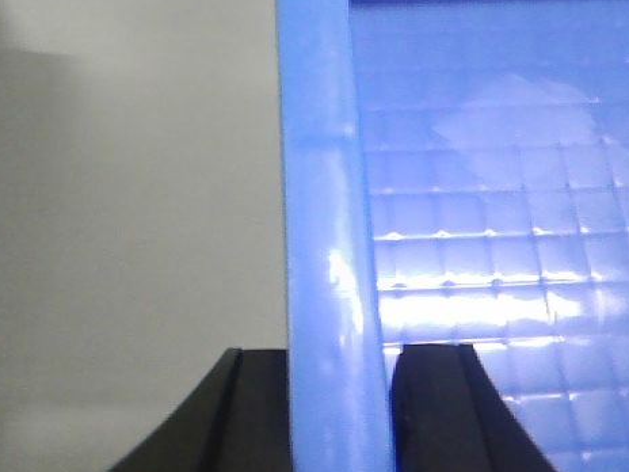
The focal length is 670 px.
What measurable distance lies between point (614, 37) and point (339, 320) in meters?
0.274

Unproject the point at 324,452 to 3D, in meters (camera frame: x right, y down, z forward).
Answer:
(0.001, 0.028, 0.090)

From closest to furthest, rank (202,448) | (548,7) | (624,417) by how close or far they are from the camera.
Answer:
1. (202,448)
2. (624,417)
3. (548,7)

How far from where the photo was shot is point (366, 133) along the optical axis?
351 mm

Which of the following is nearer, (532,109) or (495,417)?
(495,417)

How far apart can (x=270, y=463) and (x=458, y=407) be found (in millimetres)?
26

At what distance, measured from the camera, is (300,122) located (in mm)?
98

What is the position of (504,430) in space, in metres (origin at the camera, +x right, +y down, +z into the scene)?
(0.024, 0.025, 0.086)

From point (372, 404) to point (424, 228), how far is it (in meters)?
0.193

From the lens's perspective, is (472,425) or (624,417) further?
(624,417)

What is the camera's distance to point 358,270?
3.59 inches

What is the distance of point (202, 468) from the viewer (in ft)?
0.261

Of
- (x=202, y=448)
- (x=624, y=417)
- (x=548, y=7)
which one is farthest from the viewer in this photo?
(x=548, y=7)

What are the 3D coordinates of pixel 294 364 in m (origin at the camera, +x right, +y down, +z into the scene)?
(-0.003, 0.019, 0.102)

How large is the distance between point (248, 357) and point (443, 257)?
176mm

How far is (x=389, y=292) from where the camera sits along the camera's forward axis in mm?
314

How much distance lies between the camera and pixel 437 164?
0.952 ft

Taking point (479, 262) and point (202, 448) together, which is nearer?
point (202, 448)

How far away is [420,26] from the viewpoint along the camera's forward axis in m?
0.419

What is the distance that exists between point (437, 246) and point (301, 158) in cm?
18.7

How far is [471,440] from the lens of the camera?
0.085 meters

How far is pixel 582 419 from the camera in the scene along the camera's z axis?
0.245m
